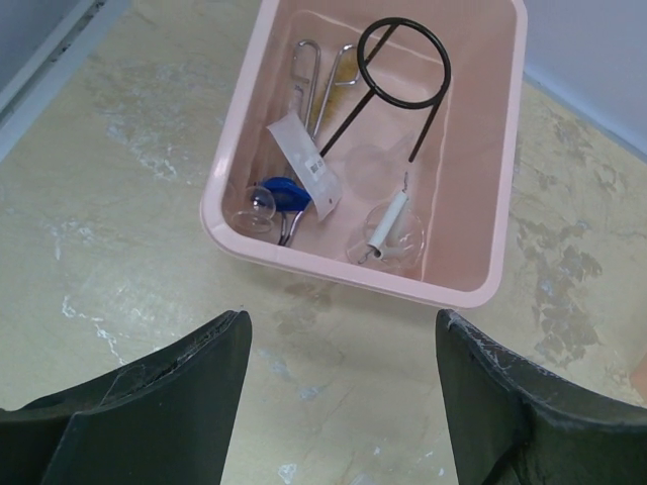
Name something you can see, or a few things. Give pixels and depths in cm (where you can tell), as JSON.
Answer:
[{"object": "black wire ring", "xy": [404, 104]}, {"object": "pink bin", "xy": [495, 203], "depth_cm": 32.0}]

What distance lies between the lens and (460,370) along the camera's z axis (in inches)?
4.29

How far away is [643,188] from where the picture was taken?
1.787 ft

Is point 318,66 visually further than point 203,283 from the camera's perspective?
Yes

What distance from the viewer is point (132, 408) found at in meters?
0.075

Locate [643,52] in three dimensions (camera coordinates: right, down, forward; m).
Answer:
(0.355, -0.212, 0.448)

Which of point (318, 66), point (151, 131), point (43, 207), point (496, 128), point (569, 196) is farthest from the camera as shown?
point (569, 196)

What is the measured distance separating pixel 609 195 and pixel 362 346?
15.15 inches

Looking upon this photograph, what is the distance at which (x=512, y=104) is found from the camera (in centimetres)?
34.0

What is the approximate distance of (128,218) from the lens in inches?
15.78

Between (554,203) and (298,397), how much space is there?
1.229ft

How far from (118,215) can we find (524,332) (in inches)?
16.78

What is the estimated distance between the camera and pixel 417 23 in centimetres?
35.4

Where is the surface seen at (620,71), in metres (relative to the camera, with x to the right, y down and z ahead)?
(0.352, -0.204, 0.481)

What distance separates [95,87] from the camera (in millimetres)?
418

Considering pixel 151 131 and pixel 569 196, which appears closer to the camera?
pixel 151 131

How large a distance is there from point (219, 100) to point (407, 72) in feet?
0.683

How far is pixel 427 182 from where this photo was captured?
463mm
